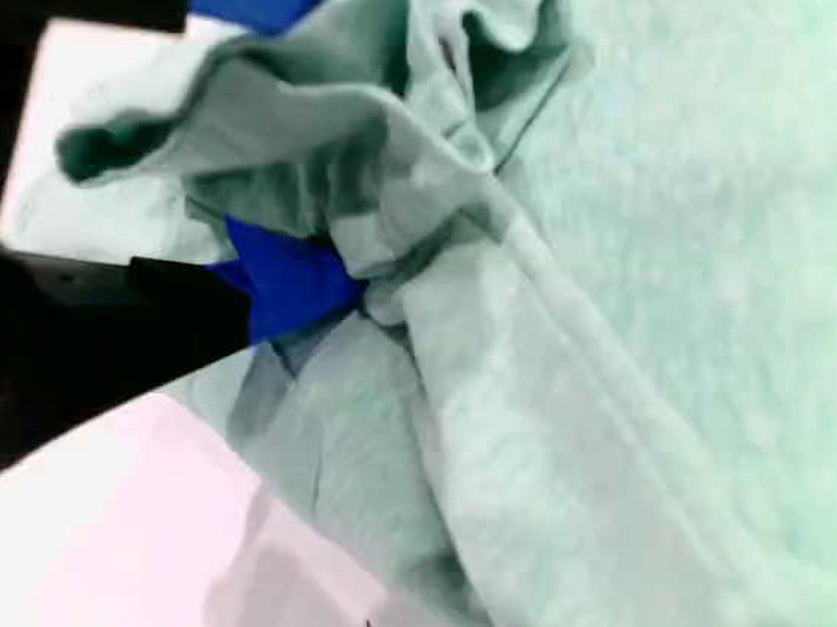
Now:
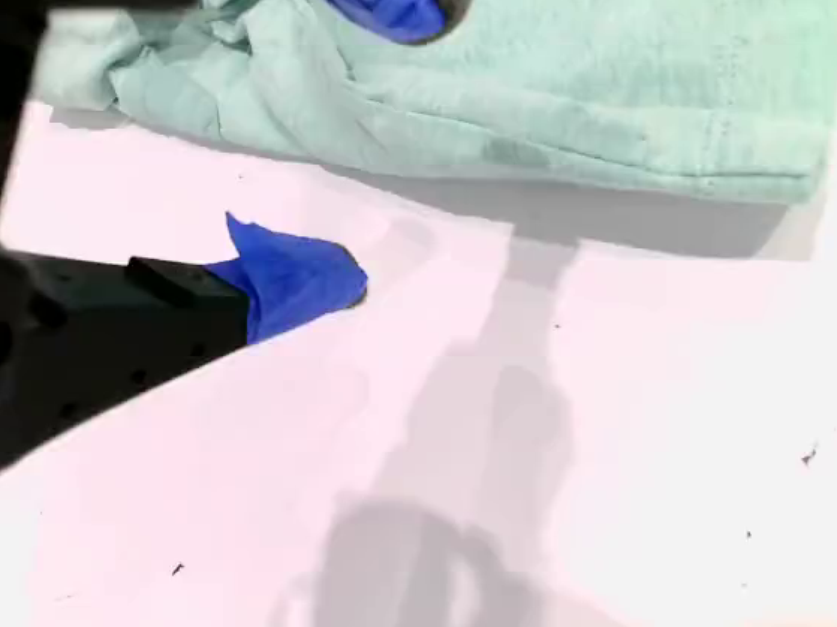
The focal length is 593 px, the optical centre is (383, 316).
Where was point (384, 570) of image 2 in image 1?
out of view
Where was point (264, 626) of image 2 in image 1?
out of view
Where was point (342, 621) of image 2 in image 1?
out of view
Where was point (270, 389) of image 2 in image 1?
out of view
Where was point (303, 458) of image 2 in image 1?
out of view
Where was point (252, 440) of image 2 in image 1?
out of view
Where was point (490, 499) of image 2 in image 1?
out of view
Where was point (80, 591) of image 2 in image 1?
out of view
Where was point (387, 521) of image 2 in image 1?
out of view
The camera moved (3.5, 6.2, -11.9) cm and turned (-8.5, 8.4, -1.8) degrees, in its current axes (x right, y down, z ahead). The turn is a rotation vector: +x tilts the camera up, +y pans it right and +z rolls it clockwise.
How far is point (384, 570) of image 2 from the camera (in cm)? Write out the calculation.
Match in image 1: out of view, so can't triangulate
Estimated depth ≈ 15.3 cm
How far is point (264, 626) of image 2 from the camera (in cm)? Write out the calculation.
Match in image 1: out of view, so can't triangulate
Estimated depth ≈ 16.8 cm
